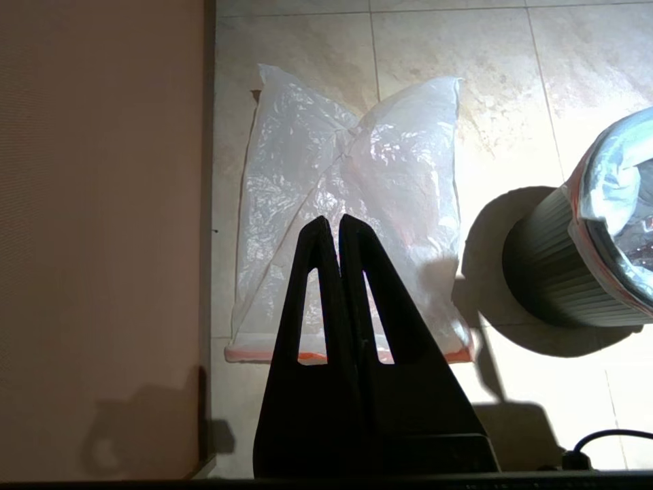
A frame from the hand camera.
> please estimate depth for the bin at x=547, y=278
Report lengths in cm.
63.1 centimeters.
> Compute the depth of point x=550, y=361 in camera coordinates. Report lengths in cm.
Close to 72.6 centimeters.
> How much distance separates the camera from point x=234, y=386? Report lengths in cm.
That's 67.9 centimeters.
> How far off is the bin at x=547, y=278 from point x=189, y=90? Report lengths in cm.
The distance is about 59.8 centimeters.
> Roughly how far is point x=568, y=47 from point x=447, y=222 in the actual scene? Report lengths in cm.
That's roughly 57.4 centimeters.
